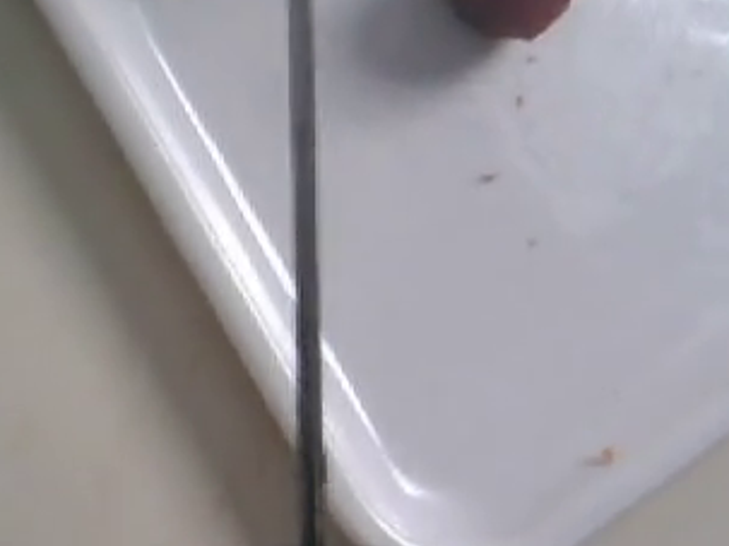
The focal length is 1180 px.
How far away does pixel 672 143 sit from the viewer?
263 mm

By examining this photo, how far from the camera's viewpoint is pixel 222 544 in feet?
0.695

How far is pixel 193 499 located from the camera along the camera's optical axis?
21.2 centimetres

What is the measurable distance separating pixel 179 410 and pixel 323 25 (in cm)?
8.2

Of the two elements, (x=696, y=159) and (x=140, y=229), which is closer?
(x=140, y=229)

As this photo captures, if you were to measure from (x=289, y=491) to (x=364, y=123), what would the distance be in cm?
7.4

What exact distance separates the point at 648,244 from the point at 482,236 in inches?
1.52

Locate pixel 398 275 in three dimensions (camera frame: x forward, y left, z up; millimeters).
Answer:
(232, -7, -1)

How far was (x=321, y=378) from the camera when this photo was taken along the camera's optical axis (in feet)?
0.723

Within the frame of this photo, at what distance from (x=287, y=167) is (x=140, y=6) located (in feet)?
0.133

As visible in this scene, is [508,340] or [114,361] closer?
[114,361]

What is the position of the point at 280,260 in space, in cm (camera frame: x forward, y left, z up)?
(22.3, 1.6, 0.2)

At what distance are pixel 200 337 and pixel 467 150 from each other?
0.223 ft

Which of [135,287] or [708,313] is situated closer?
[135,287]

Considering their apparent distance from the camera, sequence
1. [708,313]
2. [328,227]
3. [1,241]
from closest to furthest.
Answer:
[1,241], [328,227], [708,313]

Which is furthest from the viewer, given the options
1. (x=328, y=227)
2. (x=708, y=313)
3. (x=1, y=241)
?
(x=708, y=313)

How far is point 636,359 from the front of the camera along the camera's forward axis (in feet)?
0.813

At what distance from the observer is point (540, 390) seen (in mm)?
238

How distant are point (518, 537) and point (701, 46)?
11.9 centimetres

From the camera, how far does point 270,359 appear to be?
0.213 metres

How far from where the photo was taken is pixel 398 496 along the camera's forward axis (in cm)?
22.0

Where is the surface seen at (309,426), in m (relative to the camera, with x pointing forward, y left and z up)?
(0.217, 0.010, -0.028)

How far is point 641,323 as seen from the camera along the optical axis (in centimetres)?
25.0
